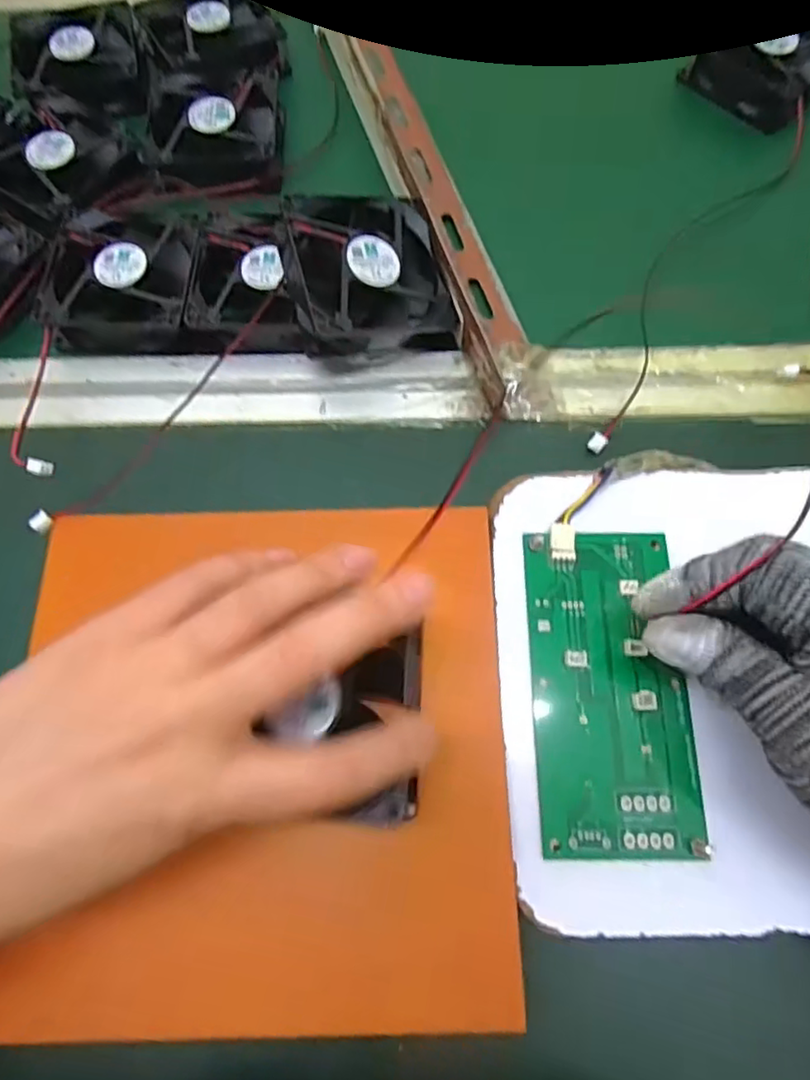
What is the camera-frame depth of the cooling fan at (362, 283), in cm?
32.8
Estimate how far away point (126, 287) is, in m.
0.33
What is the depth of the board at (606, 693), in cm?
26.1
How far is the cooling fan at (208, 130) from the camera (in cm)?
38.4
